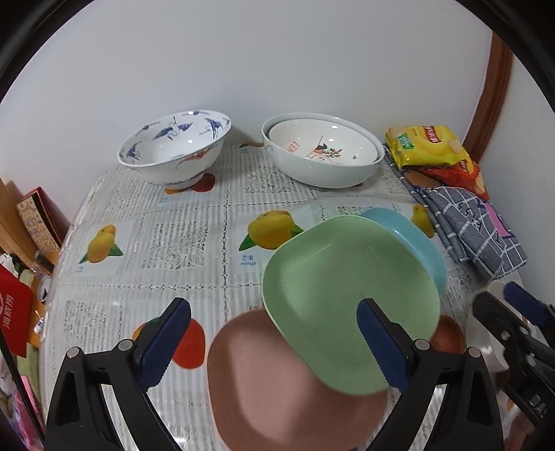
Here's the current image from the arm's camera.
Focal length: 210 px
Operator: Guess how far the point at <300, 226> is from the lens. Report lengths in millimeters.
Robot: 257
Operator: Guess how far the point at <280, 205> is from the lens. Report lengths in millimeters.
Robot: 287
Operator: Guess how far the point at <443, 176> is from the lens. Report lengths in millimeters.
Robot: 336
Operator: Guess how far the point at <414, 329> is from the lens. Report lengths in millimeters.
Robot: 140
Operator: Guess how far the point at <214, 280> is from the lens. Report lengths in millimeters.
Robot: 216
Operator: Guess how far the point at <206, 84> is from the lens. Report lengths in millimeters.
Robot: 289
